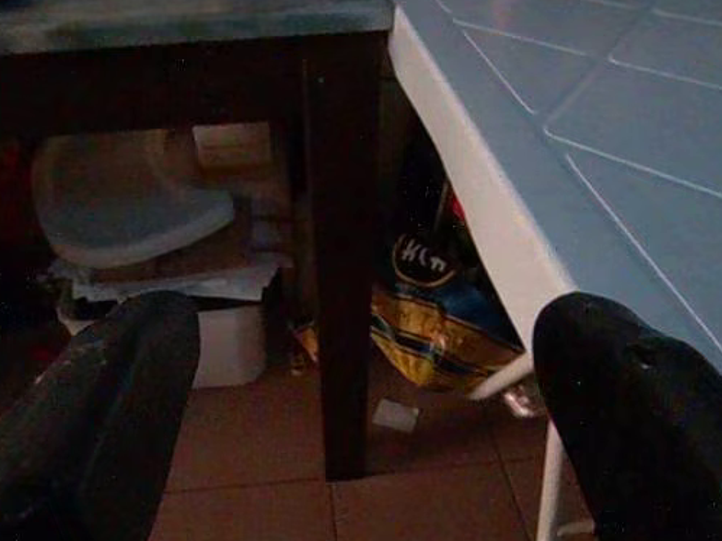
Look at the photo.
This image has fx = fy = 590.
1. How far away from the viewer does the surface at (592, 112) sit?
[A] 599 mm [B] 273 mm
B
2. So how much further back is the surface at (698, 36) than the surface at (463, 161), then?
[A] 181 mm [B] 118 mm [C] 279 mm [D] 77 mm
D
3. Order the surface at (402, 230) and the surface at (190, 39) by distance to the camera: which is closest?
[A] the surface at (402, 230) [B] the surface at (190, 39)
B
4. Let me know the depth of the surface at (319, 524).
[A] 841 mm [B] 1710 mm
A
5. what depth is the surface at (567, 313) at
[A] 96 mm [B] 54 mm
A
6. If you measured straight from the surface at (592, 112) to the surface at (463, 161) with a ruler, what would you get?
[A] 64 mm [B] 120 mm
A
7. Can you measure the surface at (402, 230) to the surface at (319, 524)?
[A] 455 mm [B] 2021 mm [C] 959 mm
A
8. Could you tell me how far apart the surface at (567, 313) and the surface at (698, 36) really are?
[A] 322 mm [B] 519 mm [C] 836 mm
A
